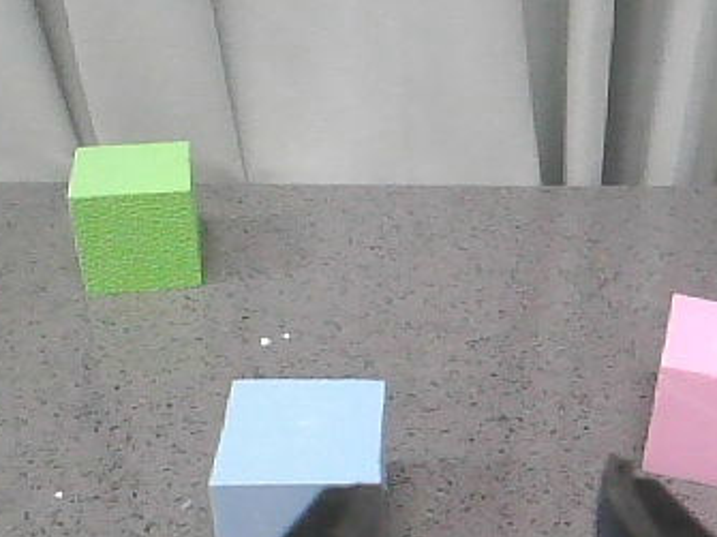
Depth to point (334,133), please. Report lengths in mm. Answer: about 699mm
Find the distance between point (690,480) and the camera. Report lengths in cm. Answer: about 44.8cm
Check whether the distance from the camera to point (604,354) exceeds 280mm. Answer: yes
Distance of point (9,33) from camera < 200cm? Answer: yes
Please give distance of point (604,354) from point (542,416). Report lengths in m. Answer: about 0.062m
